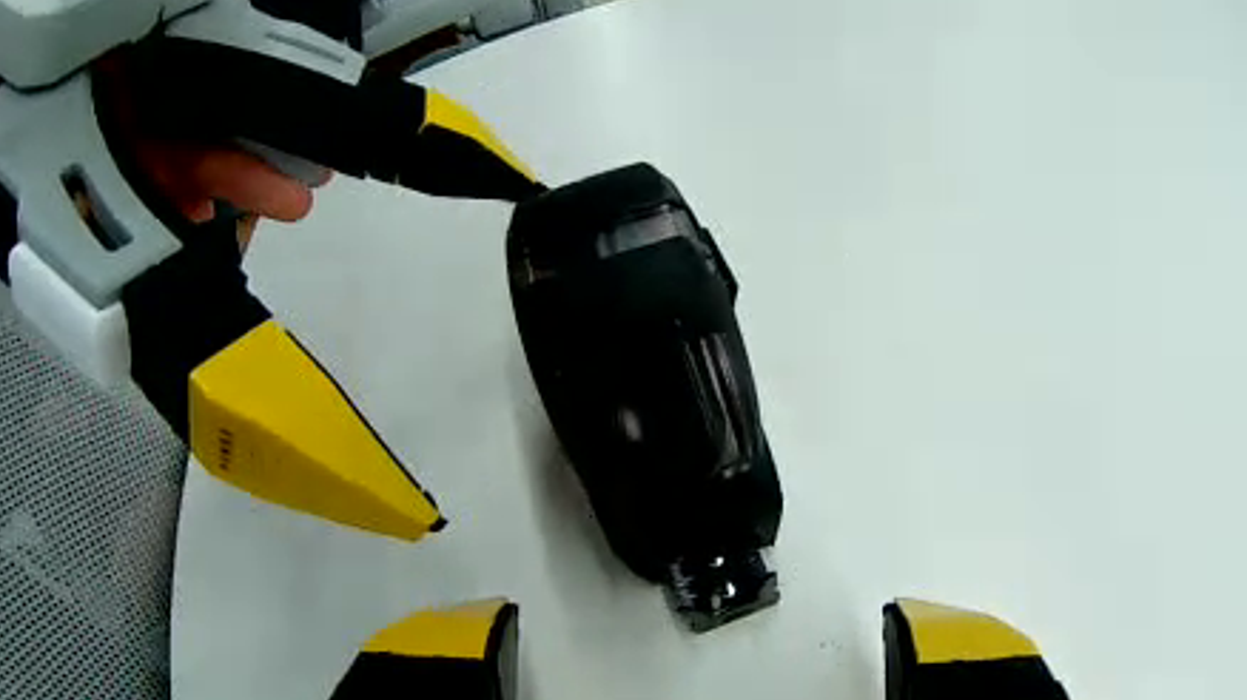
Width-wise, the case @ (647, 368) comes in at 4.5 centimetres.
